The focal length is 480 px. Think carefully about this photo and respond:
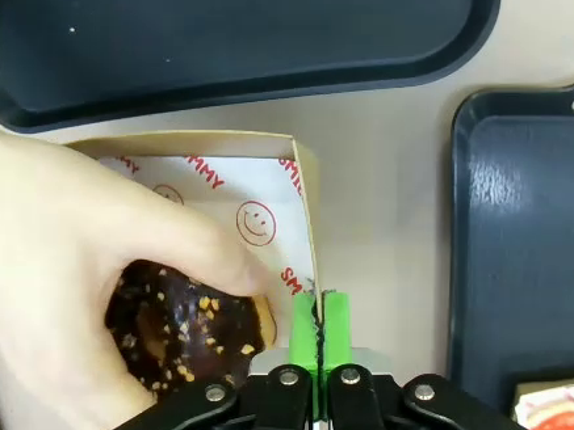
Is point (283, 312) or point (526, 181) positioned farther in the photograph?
point (526, 181)

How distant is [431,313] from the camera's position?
0.364m

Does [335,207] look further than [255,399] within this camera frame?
Yes

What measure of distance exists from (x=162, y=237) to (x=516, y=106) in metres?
0.280

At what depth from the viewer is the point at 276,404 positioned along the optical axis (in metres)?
0.098

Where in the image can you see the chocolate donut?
[185, 334]

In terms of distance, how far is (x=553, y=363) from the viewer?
1.162 ft

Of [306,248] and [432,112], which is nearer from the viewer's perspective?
[306,248]

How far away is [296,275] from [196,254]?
0.132ft

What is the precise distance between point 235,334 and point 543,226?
10.67 inches

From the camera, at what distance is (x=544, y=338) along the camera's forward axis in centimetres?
35.1

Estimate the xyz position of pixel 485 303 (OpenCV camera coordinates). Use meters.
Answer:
(0.157, 0.072, 0.353)

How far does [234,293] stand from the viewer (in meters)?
0.169

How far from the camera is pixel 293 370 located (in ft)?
0.362

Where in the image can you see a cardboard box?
(234,181)

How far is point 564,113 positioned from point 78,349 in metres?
0.351

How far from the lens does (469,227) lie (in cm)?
34.2

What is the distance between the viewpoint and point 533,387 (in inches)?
13.29

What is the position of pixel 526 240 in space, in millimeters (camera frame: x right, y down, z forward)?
(185, 21, 339)
